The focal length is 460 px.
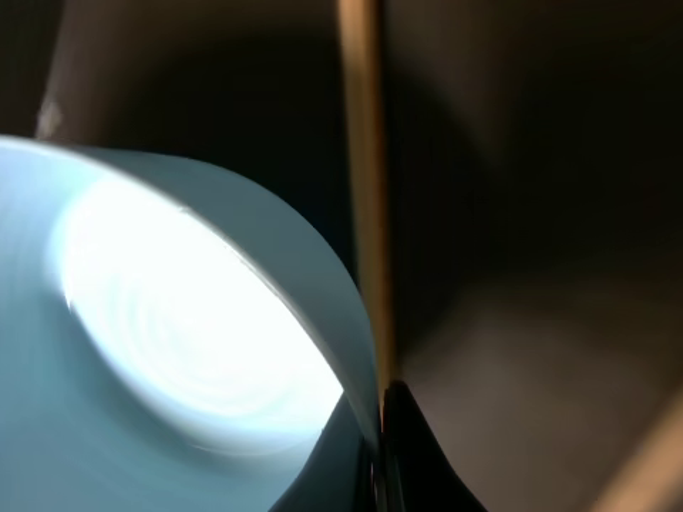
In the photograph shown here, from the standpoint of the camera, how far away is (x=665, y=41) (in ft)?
0.305

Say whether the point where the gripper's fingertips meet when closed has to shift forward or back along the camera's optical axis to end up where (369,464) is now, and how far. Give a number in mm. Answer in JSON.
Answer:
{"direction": "back", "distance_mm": 29}

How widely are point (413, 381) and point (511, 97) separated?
0.082 m

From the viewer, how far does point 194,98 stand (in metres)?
0.124

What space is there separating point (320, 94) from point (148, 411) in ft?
0.410

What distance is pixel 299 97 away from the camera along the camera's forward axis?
0.383 ft

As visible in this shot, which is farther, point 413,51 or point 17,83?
point 17,83

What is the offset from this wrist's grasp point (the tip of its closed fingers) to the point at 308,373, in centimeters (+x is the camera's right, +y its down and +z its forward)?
(-1.5, 0.2, 4.8)

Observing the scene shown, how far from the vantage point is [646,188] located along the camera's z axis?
0.103 m

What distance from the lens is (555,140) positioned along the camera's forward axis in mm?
104

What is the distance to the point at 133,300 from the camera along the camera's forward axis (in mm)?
152

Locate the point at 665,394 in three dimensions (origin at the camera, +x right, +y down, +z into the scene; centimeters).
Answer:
(8.5, 3.7, 11.7)

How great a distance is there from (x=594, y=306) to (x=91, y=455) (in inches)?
6.39

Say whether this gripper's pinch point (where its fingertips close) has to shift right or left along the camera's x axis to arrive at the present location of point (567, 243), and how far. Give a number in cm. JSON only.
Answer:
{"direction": "right", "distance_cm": 5.1}

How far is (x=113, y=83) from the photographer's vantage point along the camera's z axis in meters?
0.128

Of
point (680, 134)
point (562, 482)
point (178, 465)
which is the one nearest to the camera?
point (680, 134)

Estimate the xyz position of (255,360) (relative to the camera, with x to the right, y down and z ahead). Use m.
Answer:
(-0.027, 0.033, 0.147)

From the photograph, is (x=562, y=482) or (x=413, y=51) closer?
(x=413, y=51)

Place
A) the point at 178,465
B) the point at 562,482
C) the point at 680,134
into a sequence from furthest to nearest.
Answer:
the point at 178,465, the point at 562,482, the point at 680,134

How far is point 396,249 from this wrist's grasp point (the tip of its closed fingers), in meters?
0.047

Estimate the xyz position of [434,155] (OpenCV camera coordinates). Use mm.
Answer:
(23, -25, 113)

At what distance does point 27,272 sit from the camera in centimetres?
15.3

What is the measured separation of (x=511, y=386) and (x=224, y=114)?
0.108 meters

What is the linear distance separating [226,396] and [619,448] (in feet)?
0.392

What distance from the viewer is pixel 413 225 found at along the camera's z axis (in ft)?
0.393

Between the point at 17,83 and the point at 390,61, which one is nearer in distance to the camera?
the point at 390,61

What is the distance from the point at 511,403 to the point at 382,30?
0.343ft
